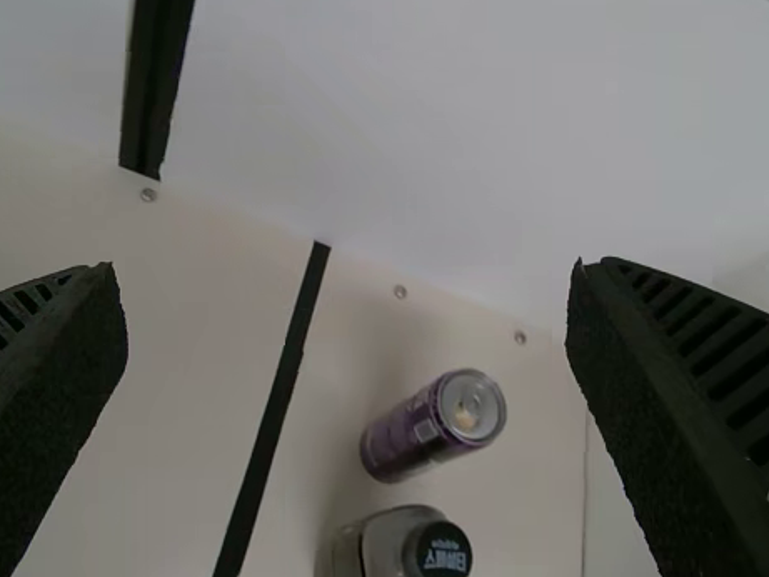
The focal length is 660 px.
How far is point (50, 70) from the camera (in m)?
0.518
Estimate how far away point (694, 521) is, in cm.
7.0
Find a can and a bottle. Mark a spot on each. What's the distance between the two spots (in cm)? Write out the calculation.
Can: at (456, 414), depth ≈ 44.8 cm
Bottle: at (397, 564), depth ≈ 39.0 cm
Offset in the image plane ≈ 8.5 cm
Depth offset = 44.8 - 39.0 = 5.8 cm
Total distance = sqrt(offset in the image plane^2 + depth offset^2) = sqrt(8.5^2 + 5.8^2) = 10.3 cm
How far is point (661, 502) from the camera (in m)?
0.078
